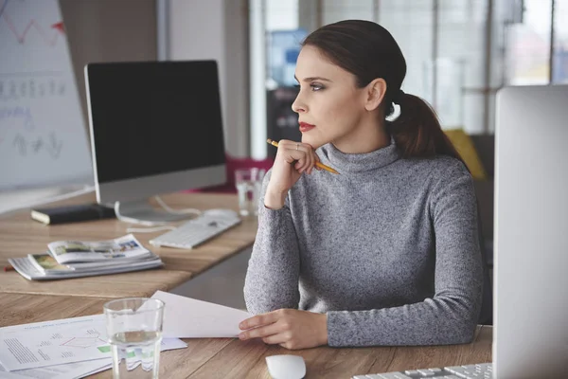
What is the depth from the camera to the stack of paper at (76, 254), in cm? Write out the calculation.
Opposite edges: (10, 265), (151, 251)
True span across the view ≈ 30.3 cm
Apparent span = √((151 - 10)² + (265 - 251)²) = 142 px
Focal length ≈ 1160 px
Distance = focal length · true span / apparent span = 1160 · 30.3 / 142 = 247.5 cm
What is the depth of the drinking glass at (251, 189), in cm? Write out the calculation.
Opposite edges: (250, 167), (253, 215)
True span across the view ≈ 13.7 cm
Apparent span = √((253 - 250)² + (215 - 167)²) = 48 px
Distance = focal length · true span / apparent span = 1160 · 13.7 / 48 = 331.1 cm
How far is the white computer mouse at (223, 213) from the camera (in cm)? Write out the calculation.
Opposite edges: (203, 211), (238, 215)
True span across the view ≈ 9.7 cm
Apparent span = √((238 - 203)² + (215 - 211)²) = 35 px
Distance = focal length · true span / apparent span = 1160 · 9.7 / 35 = 321.5 cm
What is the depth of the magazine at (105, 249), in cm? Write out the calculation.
Opposite edges: (51, 254), (143, 245)
True span across the view ≈ 20.2 cm
Apparent span = √((143 - 51)² + (254 - 245)²) = 92 px
Distance = focal length · true span / apparent span = 1160 · 20.2 / 92 = 254.7 cm
